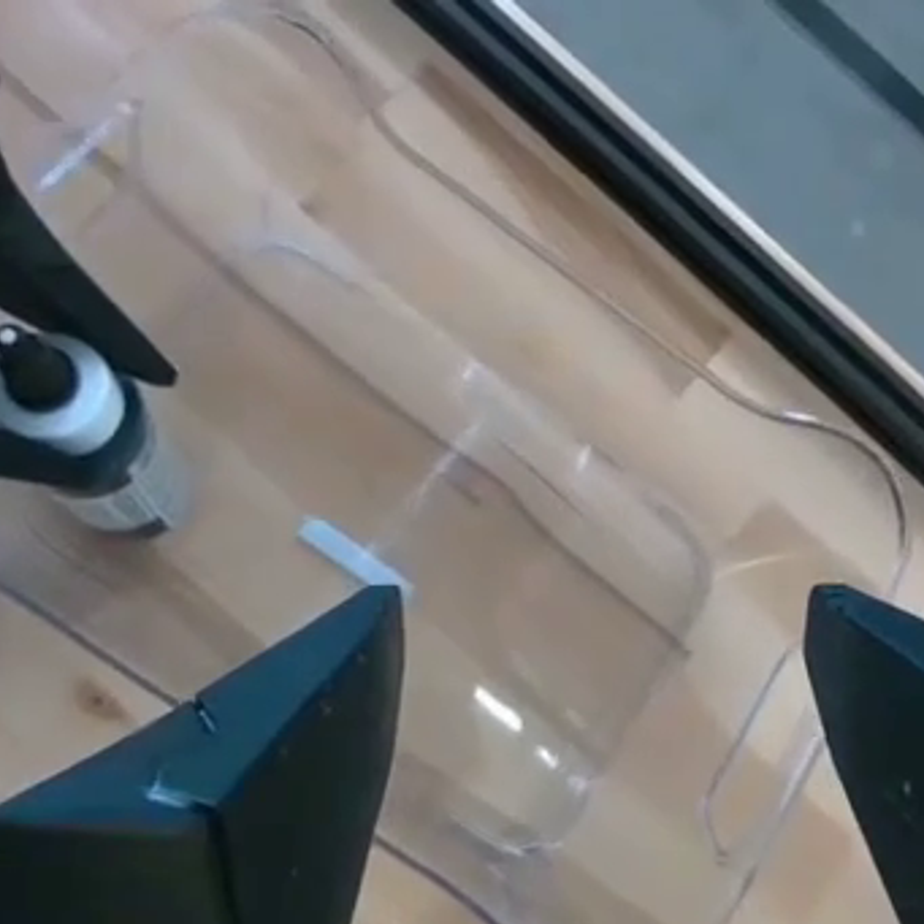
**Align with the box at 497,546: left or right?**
Left

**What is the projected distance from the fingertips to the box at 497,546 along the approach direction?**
About 21.0 cm

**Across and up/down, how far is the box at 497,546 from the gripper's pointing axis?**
Left 2.9 cm / down 8.3 cm

